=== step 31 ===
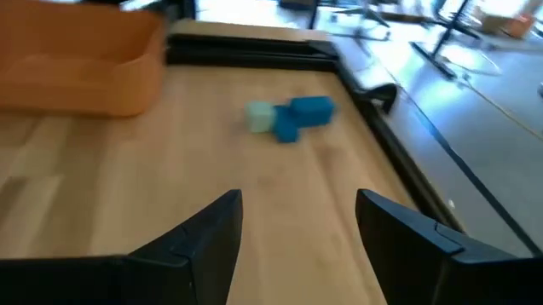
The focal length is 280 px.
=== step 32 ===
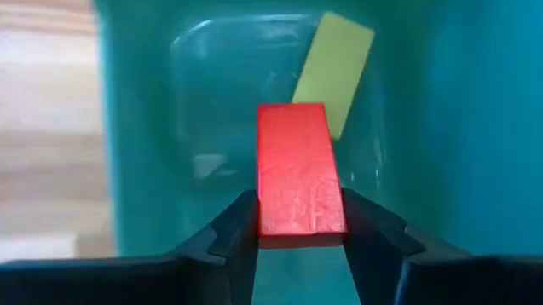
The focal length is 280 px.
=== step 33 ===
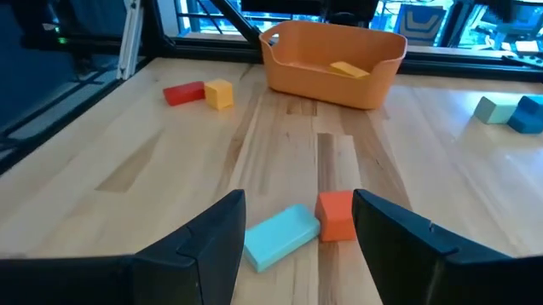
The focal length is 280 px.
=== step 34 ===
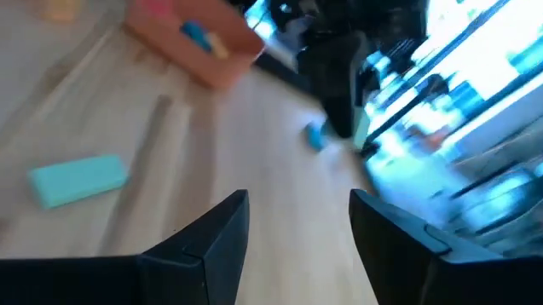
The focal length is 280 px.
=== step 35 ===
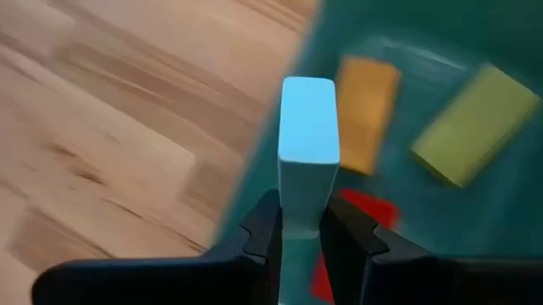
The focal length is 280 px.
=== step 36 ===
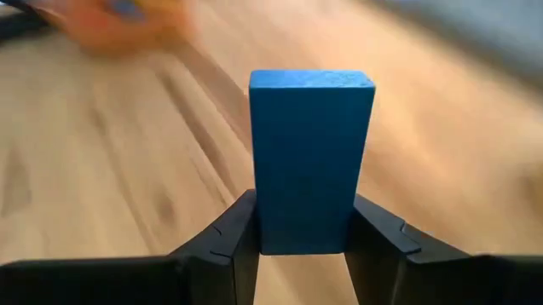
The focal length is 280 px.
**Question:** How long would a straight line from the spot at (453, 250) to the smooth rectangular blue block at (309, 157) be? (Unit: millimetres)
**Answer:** 40 millimetres

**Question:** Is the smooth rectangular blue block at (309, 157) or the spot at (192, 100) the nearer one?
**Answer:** the smooth rectangular blue block at (309, 157)

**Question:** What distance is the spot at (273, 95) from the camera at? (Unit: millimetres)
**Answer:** 70 millimetres

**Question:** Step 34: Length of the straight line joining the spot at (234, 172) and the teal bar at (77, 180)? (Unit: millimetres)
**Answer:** 171 millimetres

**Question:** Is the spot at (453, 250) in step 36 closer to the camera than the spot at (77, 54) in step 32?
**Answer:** yes

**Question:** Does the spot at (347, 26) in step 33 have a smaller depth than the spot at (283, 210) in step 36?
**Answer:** no

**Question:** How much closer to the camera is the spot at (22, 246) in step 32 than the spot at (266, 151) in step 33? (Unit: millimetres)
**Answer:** 179 millimetres

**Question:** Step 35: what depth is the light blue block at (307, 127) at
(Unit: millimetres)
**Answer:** 69 millimetres

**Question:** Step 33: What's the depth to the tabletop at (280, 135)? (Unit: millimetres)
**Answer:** 344 millimetres

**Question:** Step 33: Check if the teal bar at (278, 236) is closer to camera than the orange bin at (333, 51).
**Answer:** yes

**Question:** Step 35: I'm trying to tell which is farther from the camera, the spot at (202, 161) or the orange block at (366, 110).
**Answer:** the spot at (202, 161)

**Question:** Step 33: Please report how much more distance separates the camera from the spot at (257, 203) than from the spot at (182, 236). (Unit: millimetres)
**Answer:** 188 millimetres

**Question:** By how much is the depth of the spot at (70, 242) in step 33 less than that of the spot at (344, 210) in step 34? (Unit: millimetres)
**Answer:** 232 millimetres

